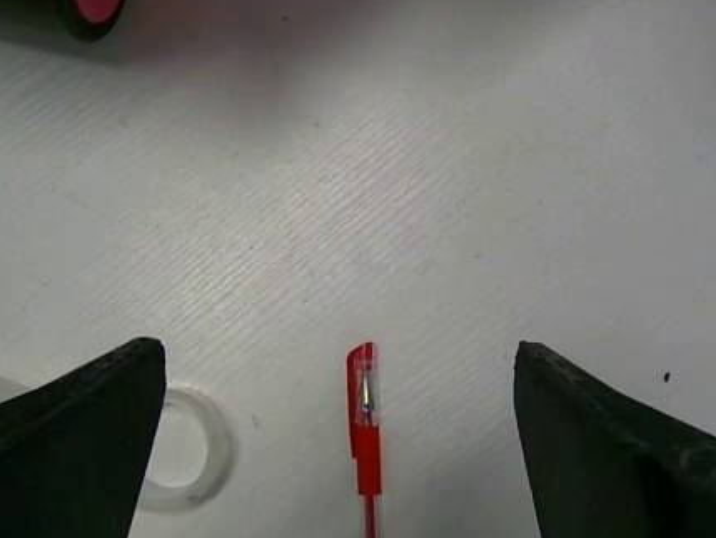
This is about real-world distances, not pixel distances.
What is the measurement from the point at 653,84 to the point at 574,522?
26.5 centimetres

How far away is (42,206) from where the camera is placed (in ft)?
0.987

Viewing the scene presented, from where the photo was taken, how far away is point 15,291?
0.971 feet

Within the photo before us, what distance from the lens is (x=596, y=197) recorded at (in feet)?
0.999

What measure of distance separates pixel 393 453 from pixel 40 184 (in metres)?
0.202

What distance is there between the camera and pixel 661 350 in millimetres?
296

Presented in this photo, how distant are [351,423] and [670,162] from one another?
0.628ft

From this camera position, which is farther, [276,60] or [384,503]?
[276,60]

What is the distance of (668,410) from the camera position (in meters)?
0.293

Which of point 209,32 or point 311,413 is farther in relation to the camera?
point 209,32

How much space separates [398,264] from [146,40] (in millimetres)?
160

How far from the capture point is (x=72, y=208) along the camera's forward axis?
30.1 centimetres

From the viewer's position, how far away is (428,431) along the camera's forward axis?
290 millimetres

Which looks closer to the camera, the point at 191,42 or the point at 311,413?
the point at 311,413

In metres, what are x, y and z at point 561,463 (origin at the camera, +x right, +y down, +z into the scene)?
(0.035, 0.034, 0.113)

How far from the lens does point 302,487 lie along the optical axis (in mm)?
287

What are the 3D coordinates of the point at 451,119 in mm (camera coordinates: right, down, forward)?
(44, -70, 308)

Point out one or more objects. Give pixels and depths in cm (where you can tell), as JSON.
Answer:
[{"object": "red pen", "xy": [369, 510], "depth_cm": 28.4}, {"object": "clear ring", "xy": [181, 446]}]
